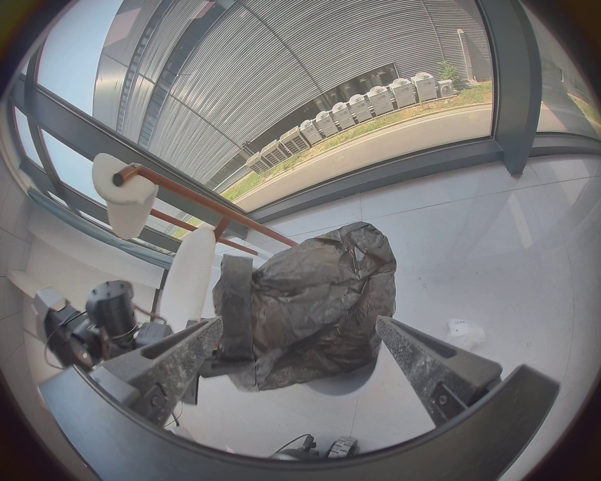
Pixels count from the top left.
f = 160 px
Can you tell how far the spot at pixel (372, 272) is from the camera? Report lengths in mm.
=> Close to 241 mm.
Looking at this photo, what's the depth of the spot at pixel (212, 151)? Report lengths in mm.
=> Somewhere near 652 mm.
What is the true 3D distance from the spot at pixel (347, 100) to the spot at pixel (337, 129)? Report lengths in mm.
=> About 114 mm apart.
Length of the straight line joining the spot at pixel (200, 156) and the spot at pixel (228, 129)? Report lengths in mm.
=> Around 249 mm.
What's the camera-distance offset of the spot at pixel (200, 156) beyond the spot at pixel (206, 129)? Report lengths in mm.
=> The gap is 135 mm.
